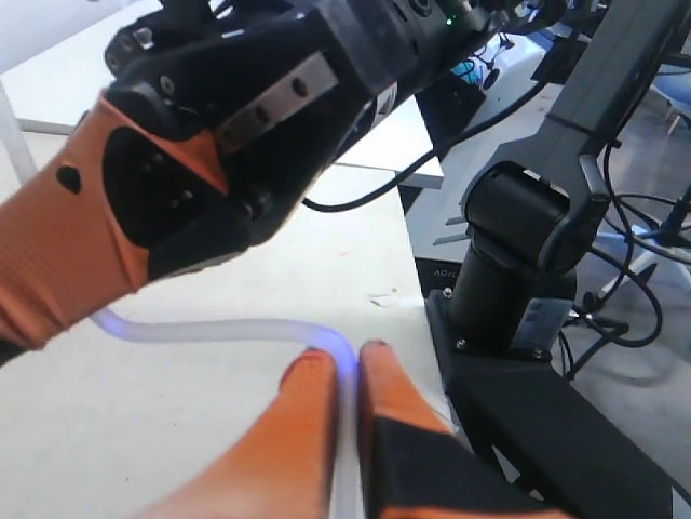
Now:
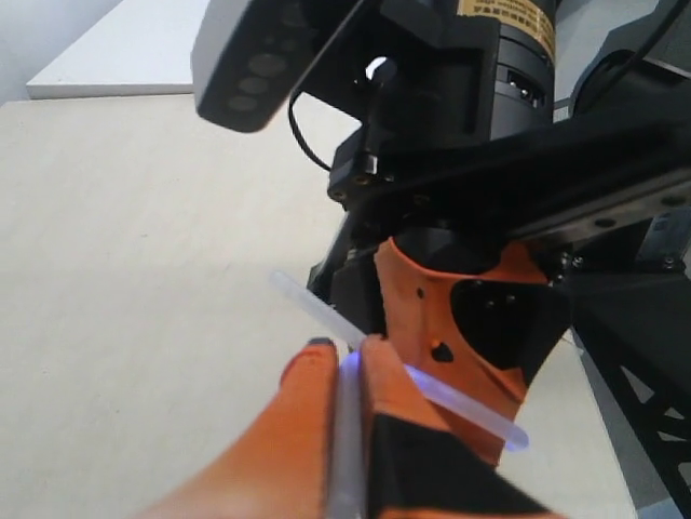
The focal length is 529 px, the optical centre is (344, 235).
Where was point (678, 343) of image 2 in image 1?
[541, 426]
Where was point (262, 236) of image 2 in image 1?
[171, 292]
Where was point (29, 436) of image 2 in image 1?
out of view
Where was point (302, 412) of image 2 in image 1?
on the gripper
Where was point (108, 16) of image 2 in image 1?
[48, 64]
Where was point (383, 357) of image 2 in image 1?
moved
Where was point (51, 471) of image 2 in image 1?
out of view
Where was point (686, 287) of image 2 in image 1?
[551, 375]
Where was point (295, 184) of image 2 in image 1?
hidden
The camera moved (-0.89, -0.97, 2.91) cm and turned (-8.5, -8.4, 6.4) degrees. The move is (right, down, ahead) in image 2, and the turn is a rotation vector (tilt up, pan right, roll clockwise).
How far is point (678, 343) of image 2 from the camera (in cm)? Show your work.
Same point in image 1: (541, 426)
Lens distortion: small
Corrected for the turn = (541, 426) rotated by (8.5, 8.4, -6.4) degrees = (642, 324)
Parallax in x = 642 - 678 = -36 px
Pixels from centre = 642 - 344 = 298 px
Depth = (focal length * move right - pixels from centre * move ahead) / parallax = (529 * (-0.89) - 298 * 2.91) / (-36) = (-470.81 - 867.18) / (-36) = -1337.99 / (-36) = 37.2 cm
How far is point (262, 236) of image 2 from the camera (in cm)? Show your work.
Same point in image 1: (171, 292)
Lens distortion: small
Corrected for the turn = (171, 292) rotated by (8.5, 8.4, -6.4) degrees = (257, 227)
Parallax in y = 227 - 236 = -9 px, too small to triangulate
Depth by eye ≈ 50.0 cm
